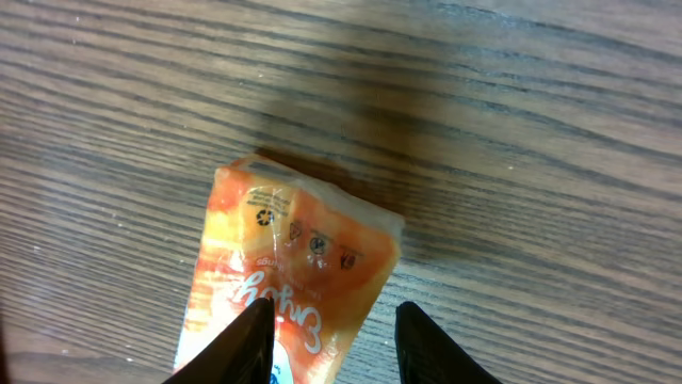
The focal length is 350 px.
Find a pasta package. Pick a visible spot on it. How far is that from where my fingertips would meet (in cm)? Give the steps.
Where the fingertips would meet: pixel (337, 317), depth ≈ 9.5 cm
Pasta package: pixel (302, 243), depth ≈ 8.9 cm
Forward = object depth − fingertip depth = 8.9 − 9.5 = -0.6 cm
Right of the fingertips ≈ -0.9 cm
Down from the fingertips ≈ -2.1 cm
Distance = √(forward² + right² + down²) = √((-0.6)² + (-0.9)² + (-2.1)²) = 2.4 cm
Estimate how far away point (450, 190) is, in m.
0.103
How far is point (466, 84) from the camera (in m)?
0.094
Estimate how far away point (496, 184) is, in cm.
10.0
